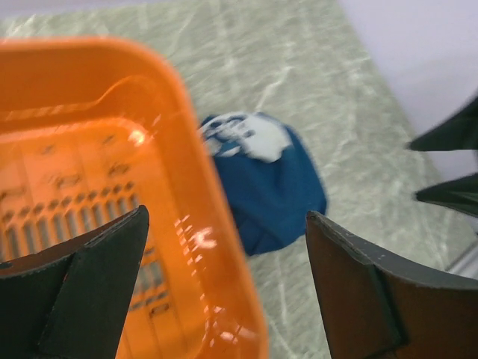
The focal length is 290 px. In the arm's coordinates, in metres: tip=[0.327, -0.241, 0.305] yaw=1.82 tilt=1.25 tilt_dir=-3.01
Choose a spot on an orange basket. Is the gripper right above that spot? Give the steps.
Orange basket: pixel (100, 140)
Spot straight below the gripper: (164, 259)
Offset right in the picture: about -0.106 m
Offset up in the picture: about 0.157 m
Picture right, in the arm's axes = (cos(yaw), sin(yaw)) = (cos(1.82), sin(1.82)) = (-0.247, 0.969)
Picture up, in the arm's axes = (-sin(yaw), cos(yaw)) = (-0.969, -0.247)
Move = offset right * picture right + offset up * picture up = -0.106 * (-0.247, 0.969) + 0.157 * (-0.969, -0.247) = (-0.126, -0.141) m
New position = tip + move = (0.327, -0.241) + (-0.126, -0.141) = (0.201, -0.382) m
Distance to move = sqrt((-0.126)^2 + (-0.141)^2) = 0.189 m
Lined up (within 0.02 m)? 0.189 >= 0.02, so no
